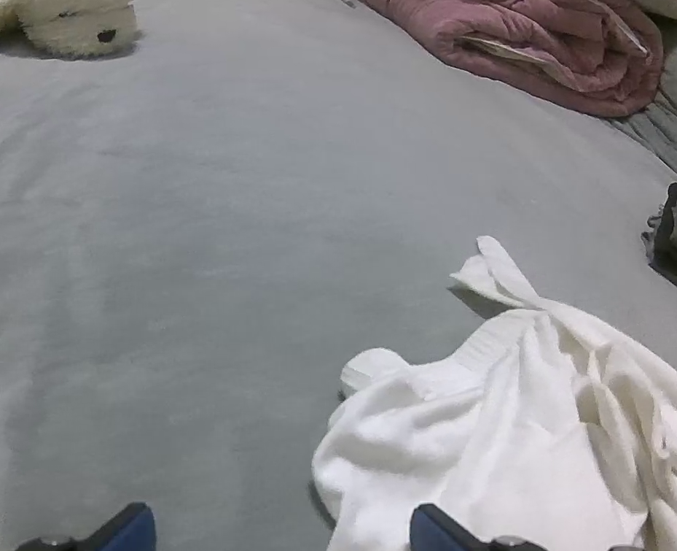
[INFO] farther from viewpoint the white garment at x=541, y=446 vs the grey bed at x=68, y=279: The grey bed
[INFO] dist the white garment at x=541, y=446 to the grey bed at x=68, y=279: 0.207 m
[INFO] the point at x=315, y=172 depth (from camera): 0.373 m
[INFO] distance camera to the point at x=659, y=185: 0.743 m
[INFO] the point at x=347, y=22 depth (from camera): 0.962 m
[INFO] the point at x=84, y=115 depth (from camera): 0.360 m
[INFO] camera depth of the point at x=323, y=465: 0.173 m
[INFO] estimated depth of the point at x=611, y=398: 0.189 m
